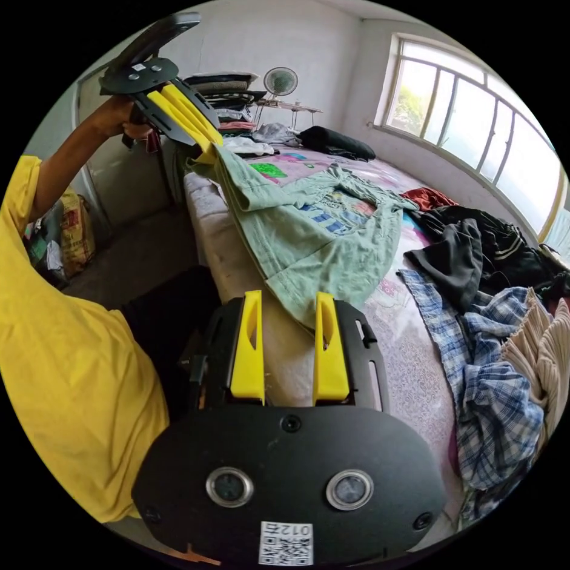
[INFO] closer: the spot at 144,203 or the spot at 280,366: spot at 280,366
[INFO] Euclidean distance the spot at 284,386 to the spot at 280,366 (inches): 1.2
[INFO] lens-to-spot at 237,251 distance (inches): 13.9
[INFO] spatial distance the spot at 353,168 to the spot at 144,203 (inches): 119.2
[INFO] camera-to-spot at 353,168 distance (inches): 44.8
[INFO] distance from camera to the spot at 165,202 (inches): 90.3
[INFO] depth to the spot at 409,337 (inches): 10.7
